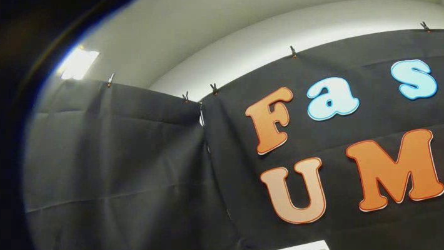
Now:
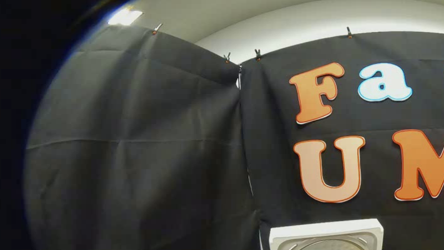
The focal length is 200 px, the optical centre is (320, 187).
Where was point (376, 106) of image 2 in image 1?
[327, 123]
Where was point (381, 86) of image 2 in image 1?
[329, 103]
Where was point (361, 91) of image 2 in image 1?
[311, 111]
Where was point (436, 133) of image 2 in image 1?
[389, 139]
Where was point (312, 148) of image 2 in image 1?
[276, 175]
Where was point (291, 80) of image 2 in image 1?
[247, 112]
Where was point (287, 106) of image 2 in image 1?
[248, 138]
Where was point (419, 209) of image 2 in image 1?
[388, 216]
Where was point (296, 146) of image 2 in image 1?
[262, 176]
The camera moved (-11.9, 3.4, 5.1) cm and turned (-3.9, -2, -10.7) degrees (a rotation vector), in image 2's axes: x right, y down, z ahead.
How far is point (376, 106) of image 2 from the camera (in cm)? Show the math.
Same point in image 1: (327, 123)
Lens distortion: too large to triangulate
Depth ≈ 75.3 cm
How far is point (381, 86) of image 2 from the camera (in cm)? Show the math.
Same point in image 1: (329, 103)
Lens distortion: too large to triangulate
Depth ≈ 73.6 cm
